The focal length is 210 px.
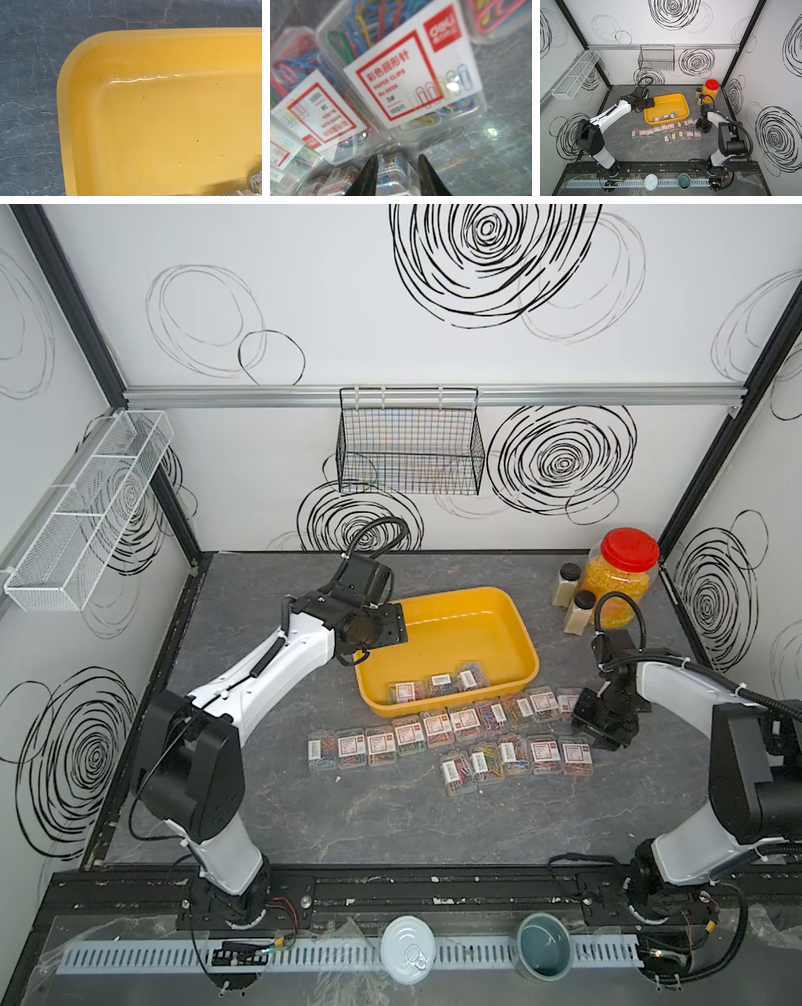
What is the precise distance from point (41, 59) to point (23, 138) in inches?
3.19

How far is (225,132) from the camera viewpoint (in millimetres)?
251

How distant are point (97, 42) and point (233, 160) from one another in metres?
0.21

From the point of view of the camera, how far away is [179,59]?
0.23 metres

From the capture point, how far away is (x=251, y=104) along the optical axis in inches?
10.27

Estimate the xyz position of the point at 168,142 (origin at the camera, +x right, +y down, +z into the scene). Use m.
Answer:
(0.046, 0.051, 0.244)

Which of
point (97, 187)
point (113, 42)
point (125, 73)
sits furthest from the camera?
point (125, 73)

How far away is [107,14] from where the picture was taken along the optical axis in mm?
273

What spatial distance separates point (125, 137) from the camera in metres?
0.24

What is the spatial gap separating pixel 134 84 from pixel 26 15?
13.1 cm

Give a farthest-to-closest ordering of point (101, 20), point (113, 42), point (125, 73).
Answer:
point (101, 20) → point (125, 73) → point (113, 42)

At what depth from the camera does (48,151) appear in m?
0.24

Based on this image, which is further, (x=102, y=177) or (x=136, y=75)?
(x=136, y=75)

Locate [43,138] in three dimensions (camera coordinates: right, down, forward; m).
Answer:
(-0.088, 0.042, 0.242)

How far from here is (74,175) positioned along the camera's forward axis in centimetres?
16.8

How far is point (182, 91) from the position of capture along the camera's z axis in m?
0.26

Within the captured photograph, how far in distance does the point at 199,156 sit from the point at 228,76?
4.31 inches

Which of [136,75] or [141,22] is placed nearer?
[136,75]

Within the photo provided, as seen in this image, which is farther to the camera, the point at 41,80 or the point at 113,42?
the point at 41,80

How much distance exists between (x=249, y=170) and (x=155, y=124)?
0.465 feet

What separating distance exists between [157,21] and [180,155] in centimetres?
16.3

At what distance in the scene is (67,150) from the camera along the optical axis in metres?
0.17

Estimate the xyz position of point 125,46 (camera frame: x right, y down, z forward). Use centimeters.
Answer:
(-0.3, -4.1, 19.3)
